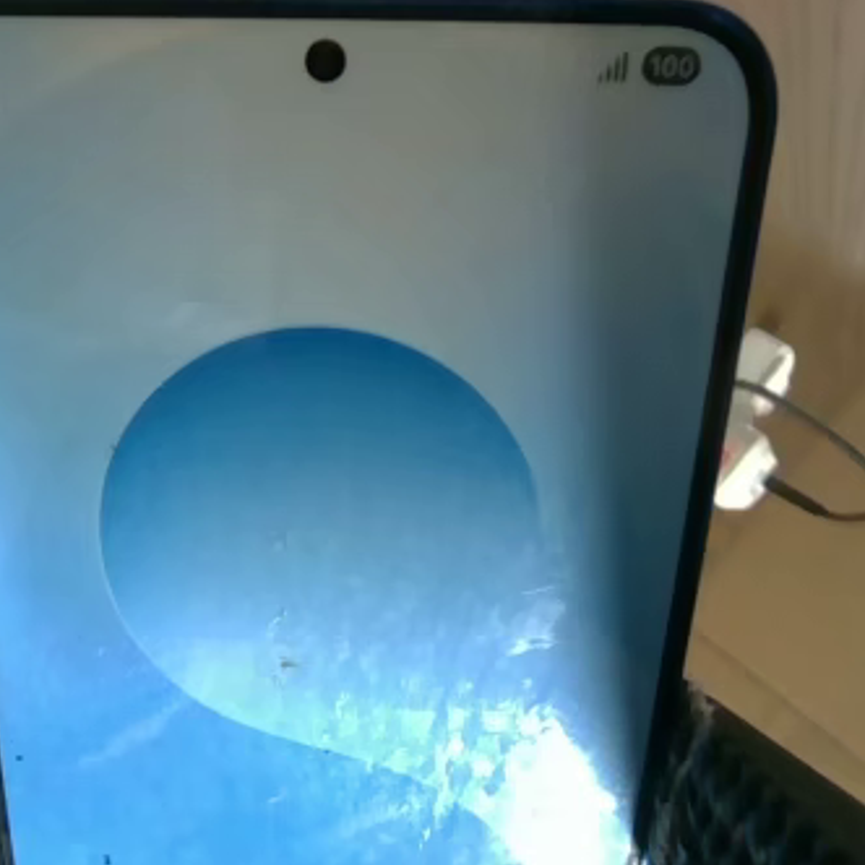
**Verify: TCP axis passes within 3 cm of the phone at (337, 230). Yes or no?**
No.

